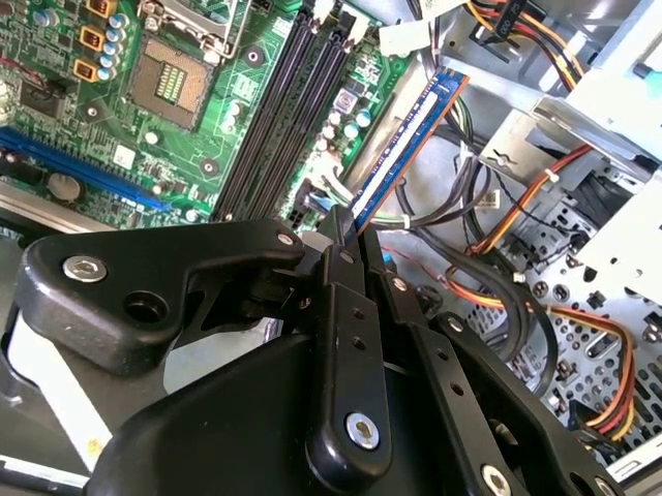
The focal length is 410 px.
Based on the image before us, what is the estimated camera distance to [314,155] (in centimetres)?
26.0

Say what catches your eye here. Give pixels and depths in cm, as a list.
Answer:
- ram (409, 135): 13.8 cm

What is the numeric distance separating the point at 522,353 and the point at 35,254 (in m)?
0.277

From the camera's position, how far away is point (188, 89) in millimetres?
244

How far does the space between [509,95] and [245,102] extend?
0.536 feet

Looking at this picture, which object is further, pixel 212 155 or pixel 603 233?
pixel 212 155

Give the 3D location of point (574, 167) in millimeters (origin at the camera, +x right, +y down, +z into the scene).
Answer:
(135, -44, 224)

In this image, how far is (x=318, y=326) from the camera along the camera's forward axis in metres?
0.087

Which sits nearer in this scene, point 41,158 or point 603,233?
point 603,233

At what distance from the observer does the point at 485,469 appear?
65 mm

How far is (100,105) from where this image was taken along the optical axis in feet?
0.821

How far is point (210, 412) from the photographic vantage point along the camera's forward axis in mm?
61

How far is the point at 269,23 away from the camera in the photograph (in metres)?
0.228

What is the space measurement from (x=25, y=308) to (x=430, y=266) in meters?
0.287

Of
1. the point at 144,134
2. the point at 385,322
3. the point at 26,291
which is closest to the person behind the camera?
the point at 26,291

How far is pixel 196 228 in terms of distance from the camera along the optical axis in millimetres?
95

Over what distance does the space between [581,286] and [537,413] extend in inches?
7.59

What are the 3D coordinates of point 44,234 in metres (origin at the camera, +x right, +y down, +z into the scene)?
(-0.202, -0.009, 0.287)
